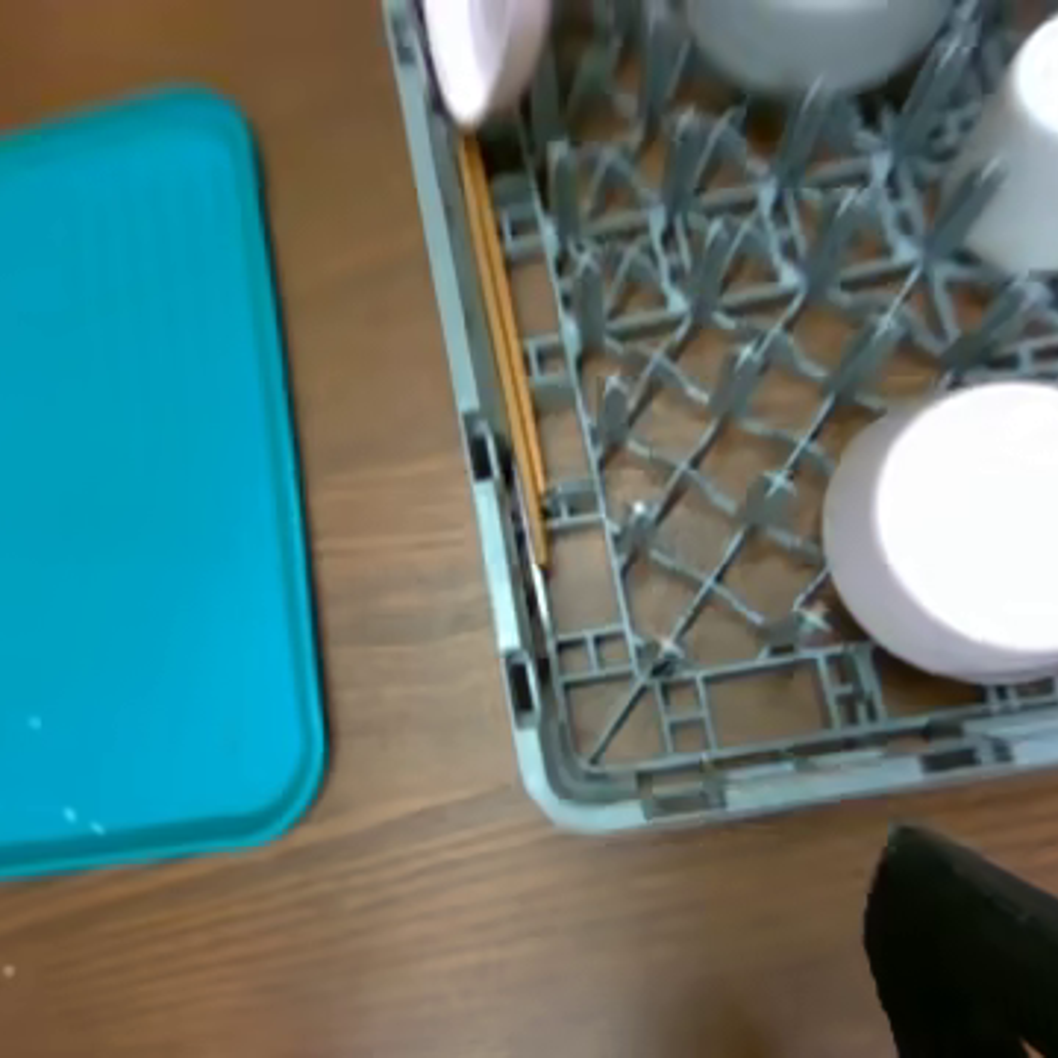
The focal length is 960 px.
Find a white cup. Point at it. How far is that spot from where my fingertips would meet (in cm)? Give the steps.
Where the fingertips would meet: at (406, 874), depth: about 9.5 cm
White cup: at (1000, 515), depth: about 33.6 cm
Forward = object depth - fingertip depth = 33.6 - 9.5 = 24.1 cm
Right of the fingertips: about 21.1 cm
Down from the fingertips: about -3.8 cm
Total distance = sqrt(forward^2 + right^2 + down^2) = sqrt(24.1^2 + 21.1^2 + (-3.8)^2) = 32.3 cm
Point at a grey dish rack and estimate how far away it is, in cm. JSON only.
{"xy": [753, 298], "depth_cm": 44.6}
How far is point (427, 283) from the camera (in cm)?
49.7
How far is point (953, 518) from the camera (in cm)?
34.0
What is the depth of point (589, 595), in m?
0.447
